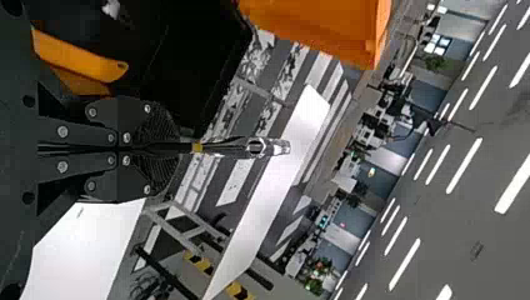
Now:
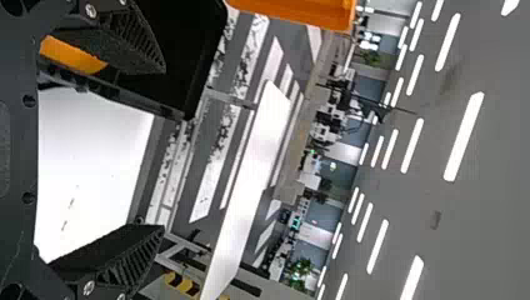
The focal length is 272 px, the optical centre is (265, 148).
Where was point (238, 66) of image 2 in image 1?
[285, 60]
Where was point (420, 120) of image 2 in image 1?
[479, 140]
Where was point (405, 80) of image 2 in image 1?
[470, 92]
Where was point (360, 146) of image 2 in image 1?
[406, 156]
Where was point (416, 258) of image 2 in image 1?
[446, 287]
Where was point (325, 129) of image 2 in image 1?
[370, 133]
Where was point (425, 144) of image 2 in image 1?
[479, 167]
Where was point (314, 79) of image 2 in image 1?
[366, 79]
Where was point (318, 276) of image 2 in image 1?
[337, 279]
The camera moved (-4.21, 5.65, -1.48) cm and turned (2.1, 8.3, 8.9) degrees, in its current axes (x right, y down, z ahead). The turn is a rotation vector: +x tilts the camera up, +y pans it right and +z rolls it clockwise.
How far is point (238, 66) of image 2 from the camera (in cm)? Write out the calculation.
In image 1: (285, 60)
Lens distortion: small
Corrected for the turn = (285, 60) rotated by (-2.1, -8.3, -8.9) degrees = (233, 72)
Shift in y = 72 - 66 = 6 px, too small to triangulate
Depth by eye ≈ 258.6 cm
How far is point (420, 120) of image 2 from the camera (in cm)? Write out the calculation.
In image 1: (479, 140)
Lens distortion: small
Corrected for the turn = (479, 140) rotated by (-2.1, -8.3, -8.9) degrees = (419, 123)
Shift in y = 123 - 120 = 3 px, too small to triangulate
Depth by eye ≈ 609.0 cm
